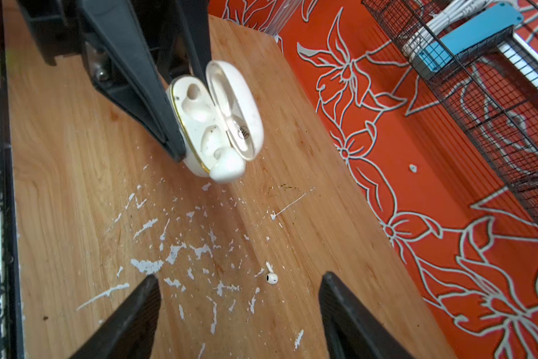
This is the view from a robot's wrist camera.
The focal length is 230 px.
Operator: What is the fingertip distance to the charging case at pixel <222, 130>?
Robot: 7.1 cm away.
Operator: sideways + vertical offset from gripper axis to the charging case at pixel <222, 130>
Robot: The gripper should go 1.2 cm left and 4.4 cm up.
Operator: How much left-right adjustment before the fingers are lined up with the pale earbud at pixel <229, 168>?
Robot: From here, 0.7 cm left.
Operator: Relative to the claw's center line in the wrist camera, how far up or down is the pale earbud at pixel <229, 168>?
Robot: Go 3.0 cm up.
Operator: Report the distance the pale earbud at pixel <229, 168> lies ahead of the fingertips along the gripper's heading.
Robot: It's 4.0 cm.
